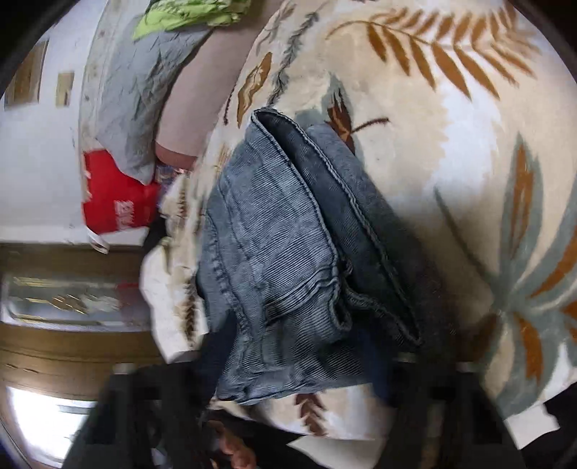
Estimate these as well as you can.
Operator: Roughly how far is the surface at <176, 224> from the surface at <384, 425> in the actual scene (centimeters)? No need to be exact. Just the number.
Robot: 78
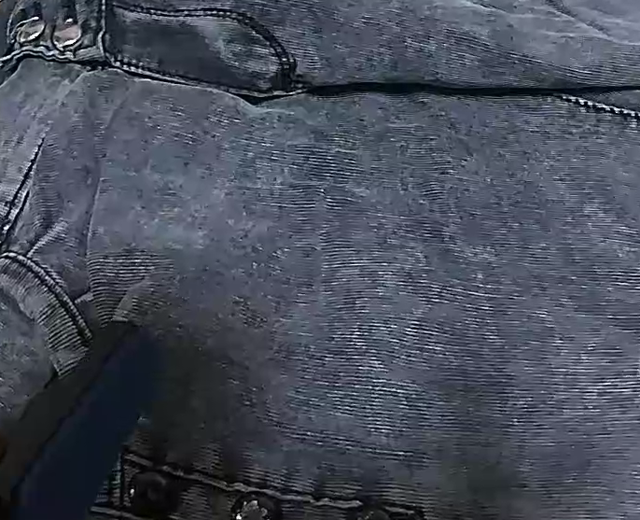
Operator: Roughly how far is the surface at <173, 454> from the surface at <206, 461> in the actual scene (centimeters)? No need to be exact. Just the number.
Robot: 1
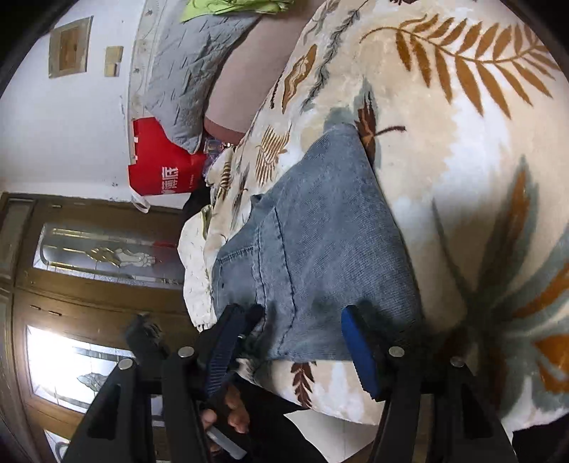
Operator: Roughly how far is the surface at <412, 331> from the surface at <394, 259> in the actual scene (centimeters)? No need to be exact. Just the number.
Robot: 4
